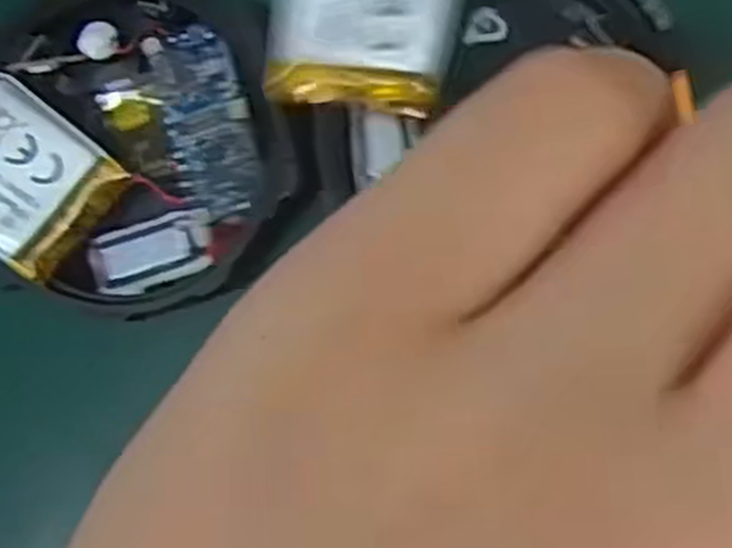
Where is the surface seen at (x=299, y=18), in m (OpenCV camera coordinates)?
(-0.009, -0.033, 0.134)

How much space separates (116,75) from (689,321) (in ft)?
0.327

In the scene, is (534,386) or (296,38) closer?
(534,386)

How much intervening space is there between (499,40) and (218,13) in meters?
0.040

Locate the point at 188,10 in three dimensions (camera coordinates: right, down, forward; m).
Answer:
(-0.025, -0.037, 0.146)

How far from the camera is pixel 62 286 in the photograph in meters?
0.149

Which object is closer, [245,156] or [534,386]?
[534,386]

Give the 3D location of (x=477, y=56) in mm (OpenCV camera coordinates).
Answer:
(15, -30, 141)

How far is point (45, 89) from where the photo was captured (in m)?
0.150

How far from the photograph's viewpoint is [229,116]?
0.478 ft

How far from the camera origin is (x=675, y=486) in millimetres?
79

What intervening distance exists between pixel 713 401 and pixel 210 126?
8.9 centimetres

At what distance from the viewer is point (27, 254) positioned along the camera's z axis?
0.478 ft

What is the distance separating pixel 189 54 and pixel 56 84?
0.81 inches

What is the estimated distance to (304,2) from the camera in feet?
0.438

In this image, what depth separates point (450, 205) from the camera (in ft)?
0.297

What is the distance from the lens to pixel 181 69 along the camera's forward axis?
148mm

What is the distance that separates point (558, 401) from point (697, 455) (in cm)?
1.2

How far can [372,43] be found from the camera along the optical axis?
0.132m

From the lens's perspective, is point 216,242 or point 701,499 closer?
point 701,499

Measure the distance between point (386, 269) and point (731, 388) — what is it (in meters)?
0.031
